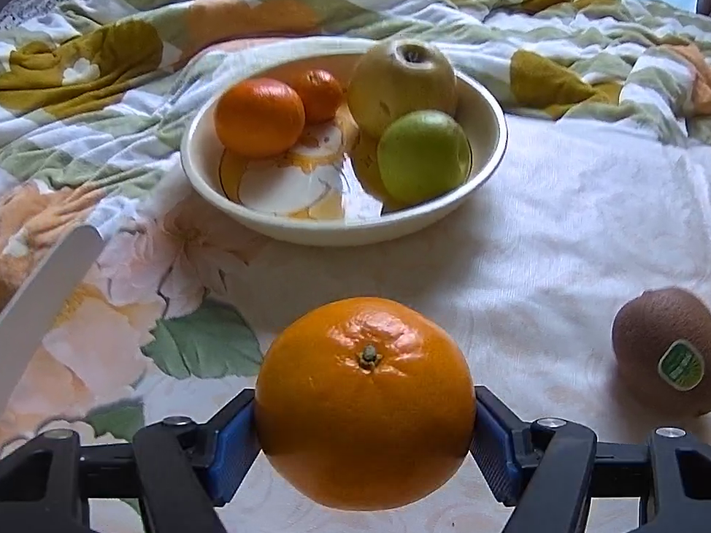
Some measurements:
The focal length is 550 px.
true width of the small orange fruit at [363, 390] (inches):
2.0
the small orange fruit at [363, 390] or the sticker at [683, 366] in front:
small orange fruit
